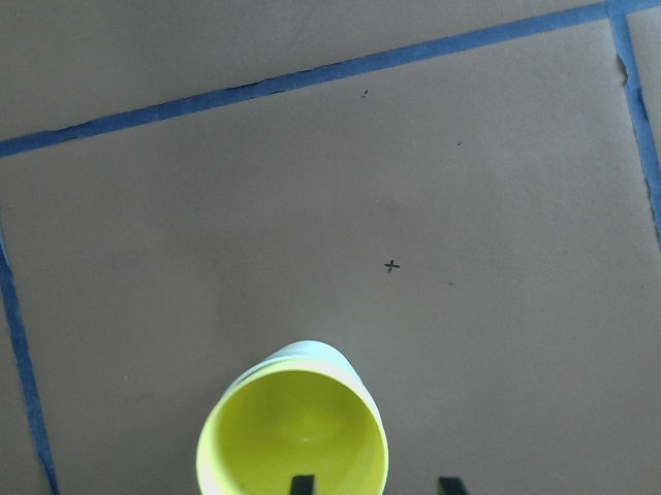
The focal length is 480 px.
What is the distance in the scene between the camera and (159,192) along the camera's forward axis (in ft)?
0.958

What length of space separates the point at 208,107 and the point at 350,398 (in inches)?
7.63

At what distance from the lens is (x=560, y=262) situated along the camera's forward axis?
287 millimetres

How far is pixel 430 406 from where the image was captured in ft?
0.950

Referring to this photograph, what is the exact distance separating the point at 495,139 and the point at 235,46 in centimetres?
16.7

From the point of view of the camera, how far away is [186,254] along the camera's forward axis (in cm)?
29.2

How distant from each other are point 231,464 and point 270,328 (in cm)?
8.2

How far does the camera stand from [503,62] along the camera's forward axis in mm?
287

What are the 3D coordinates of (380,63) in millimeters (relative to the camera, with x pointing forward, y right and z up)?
(288, 29, 110)

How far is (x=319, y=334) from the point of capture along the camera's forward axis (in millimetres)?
291

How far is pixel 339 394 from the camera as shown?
0.919ft

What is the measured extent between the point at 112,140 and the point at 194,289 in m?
0.104

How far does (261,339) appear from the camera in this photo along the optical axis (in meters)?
0.292

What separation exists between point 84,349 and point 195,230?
0.101 m

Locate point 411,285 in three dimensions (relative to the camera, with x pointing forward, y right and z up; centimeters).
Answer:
(28.9, 4.8, -2.4)

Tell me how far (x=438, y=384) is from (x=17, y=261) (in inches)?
10.63

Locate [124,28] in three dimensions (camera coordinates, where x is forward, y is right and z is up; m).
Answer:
(0.292, -0.127, 0.134)

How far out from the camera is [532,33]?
28.6 cm
